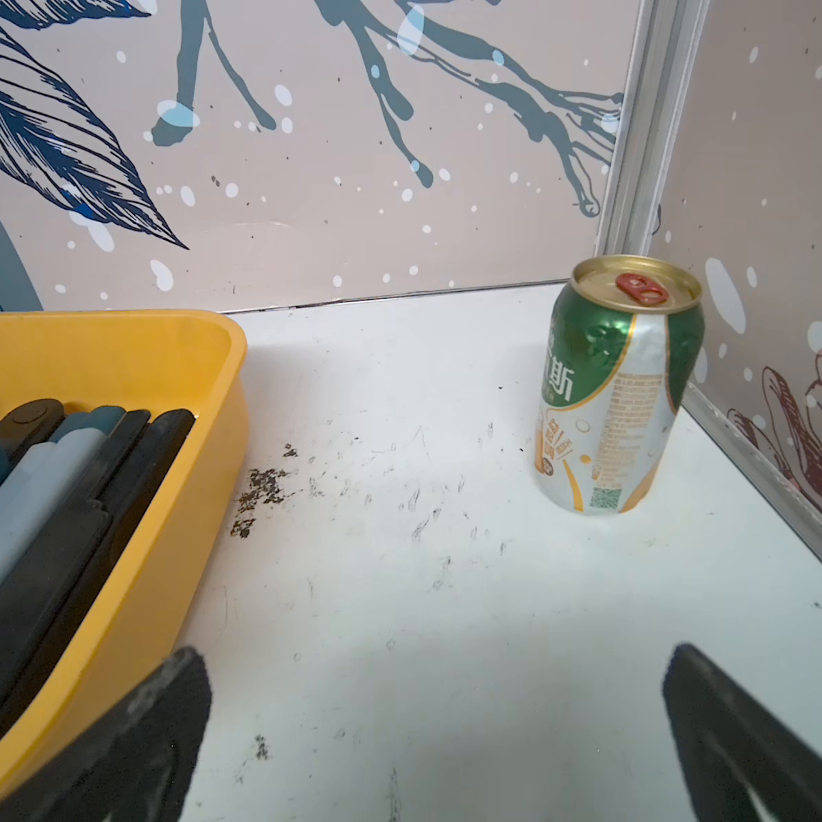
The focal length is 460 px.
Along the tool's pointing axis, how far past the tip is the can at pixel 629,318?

11.6 centimetres

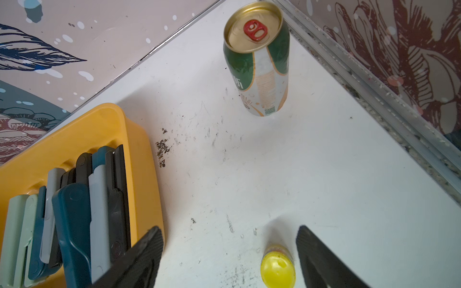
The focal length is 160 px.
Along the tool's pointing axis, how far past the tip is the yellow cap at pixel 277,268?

2.7 centimetres

